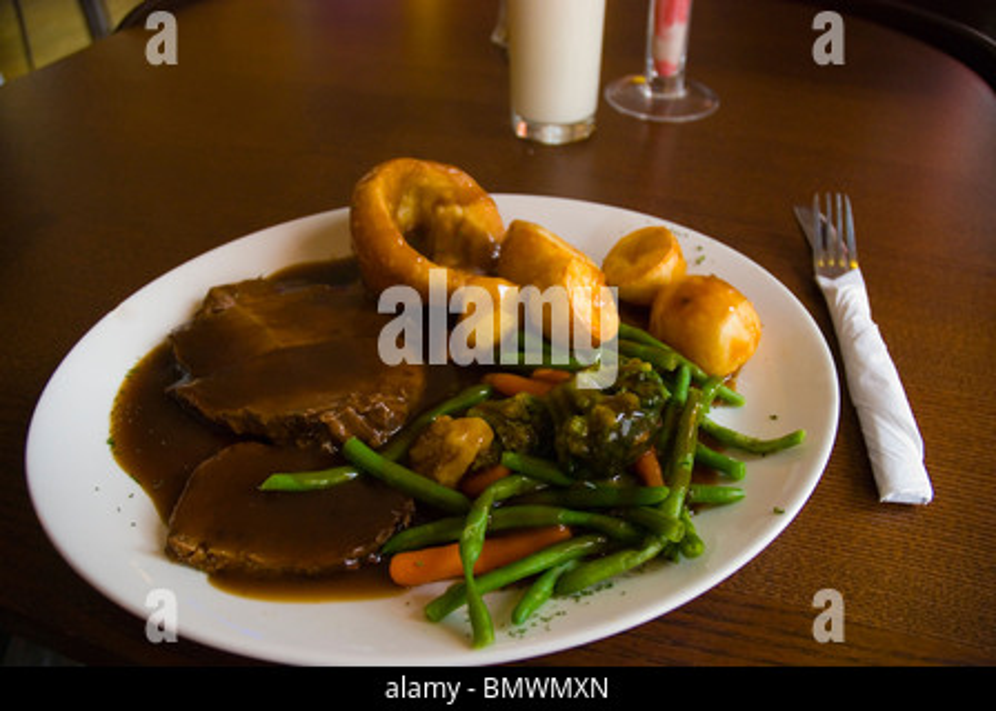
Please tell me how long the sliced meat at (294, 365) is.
around 0.110 metres
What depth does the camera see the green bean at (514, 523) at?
around 0.489 metres
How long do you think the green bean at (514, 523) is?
around 0.094 metres
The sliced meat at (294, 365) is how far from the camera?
around 0.557 metres
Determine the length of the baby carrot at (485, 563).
around 0.066 metres
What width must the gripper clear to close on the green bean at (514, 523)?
around 0.008 metres
